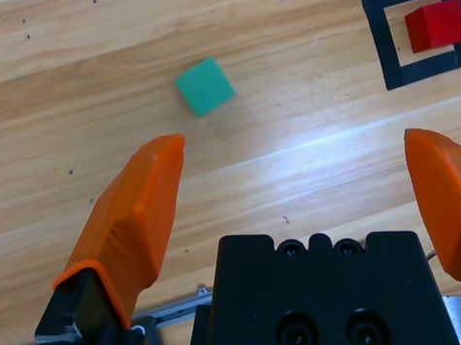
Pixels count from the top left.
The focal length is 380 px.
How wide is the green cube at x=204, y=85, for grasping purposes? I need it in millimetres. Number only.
42
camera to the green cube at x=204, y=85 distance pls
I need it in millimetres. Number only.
336
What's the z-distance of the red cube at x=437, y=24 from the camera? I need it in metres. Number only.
0.350
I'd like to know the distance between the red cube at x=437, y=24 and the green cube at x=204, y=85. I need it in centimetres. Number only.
22.0
